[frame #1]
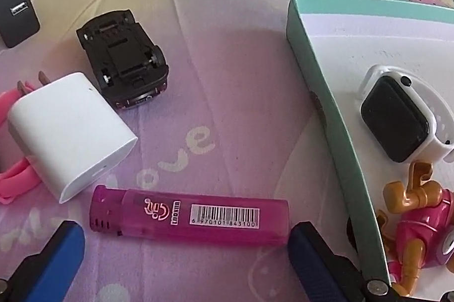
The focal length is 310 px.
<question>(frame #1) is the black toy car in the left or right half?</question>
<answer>left</answer>
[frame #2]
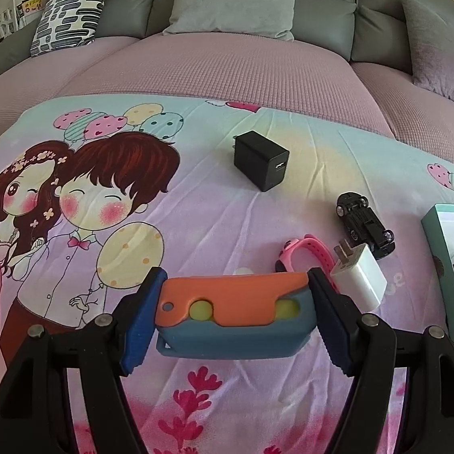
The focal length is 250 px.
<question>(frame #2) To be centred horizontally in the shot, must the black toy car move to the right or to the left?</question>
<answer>left</answer>
